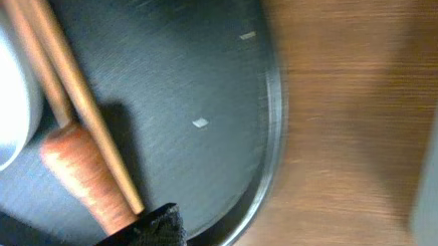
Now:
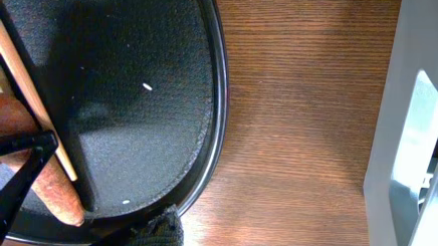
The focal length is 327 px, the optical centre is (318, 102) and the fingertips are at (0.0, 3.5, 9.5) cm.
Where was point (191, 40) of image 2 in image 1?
[245, 80]
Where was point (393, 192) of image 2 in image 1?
out of view
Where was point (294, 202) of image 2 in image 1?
[338, 238]
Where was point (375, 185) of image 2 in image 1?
[429, 223]
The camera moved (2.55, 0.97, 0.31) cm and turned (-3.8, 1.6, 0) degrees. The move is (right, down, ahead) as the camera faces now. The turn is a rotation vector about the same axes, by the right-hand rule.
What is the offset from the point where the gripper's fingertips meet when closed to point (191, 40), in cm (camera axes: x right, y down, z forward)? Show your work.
Same point in image 1: (245, 80)
Lens distortion: small
With the camera's turn undone = (245, 80) rotated by (3.8, -1.6, 0) degrees = (235, 58)
Shift in x = 235 - 191 = 44 px
Pixels from centre = 235 - 318 = -83 px
Depth = (focal length * move right - pixels from centre * move ahead) / shift = (327 * 2.55 - (-83) * 0.31) / 44 = (833.85 - (-25.73)) / 44 = 859.58 / 44 = 19.5 cm
Right of the camera = (x - centre x) * depth / focal length = (191 - 318) * 19.5 / 327 = -7.6 cm
Down from the camera = (y - centre y) * depth / focal length = (40 - 102) * 19.5 / 327 = -3.7 cm
From the fingertips = (right, down, depth) - fingertips = (-7.6, -3.7, 19.5) - (0.0, 3.5, 9.5) = (-7.6, -7.2, 10.0) cm
Would closing now pinch that exact spot? no
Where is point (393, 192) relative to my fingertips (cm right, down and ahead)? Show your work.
Same point in image 1: out of view, so can't triangulate
Depth by eye ~ 15.1 cm
Right of the camera = (x - centre x) * depth / focal length = (393 - 318) * 15.1 / 327 = 3.5 cm
Down from the camera = (y - centre y) * depth / focal length = (192 - 102) * 15.1 / 327 = 4.2 cm
From the fingertips = (right, down, depth) - fingertips = (3.5, 4.2, 15.1) - (0.0, 3.5, 9.5) = (3.5, 0.7, 5.6) cm
Would closing now pinch that exact spot? no
